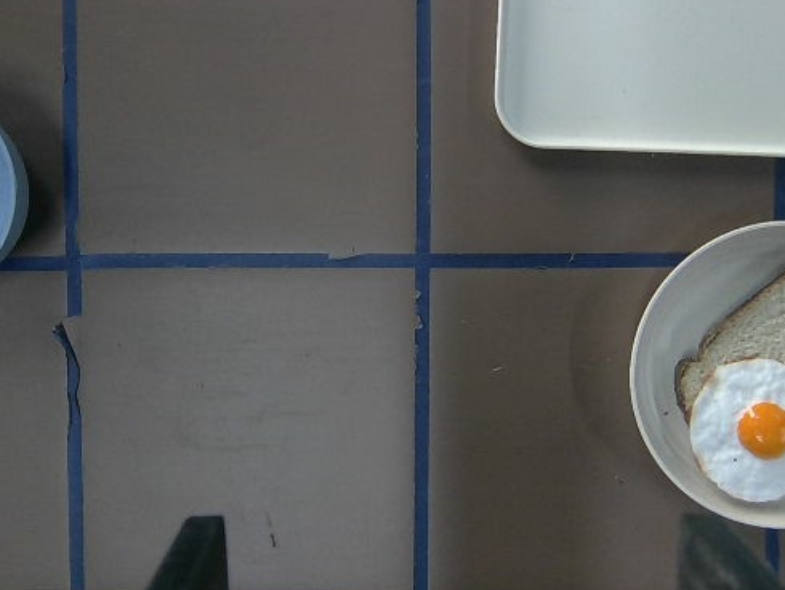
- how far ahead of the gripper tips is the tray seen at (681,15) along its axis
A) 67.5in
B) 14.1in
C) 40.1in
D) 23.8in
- B
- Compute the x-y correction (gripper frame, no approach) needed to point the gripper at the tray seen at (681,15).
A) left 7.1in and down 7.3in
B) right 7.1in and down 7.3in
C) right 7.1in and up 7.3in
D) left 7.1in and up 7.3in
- C
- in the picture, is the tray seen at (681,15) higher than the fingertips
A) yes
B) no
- A
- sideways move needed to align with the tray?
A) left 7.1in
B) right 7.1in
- B
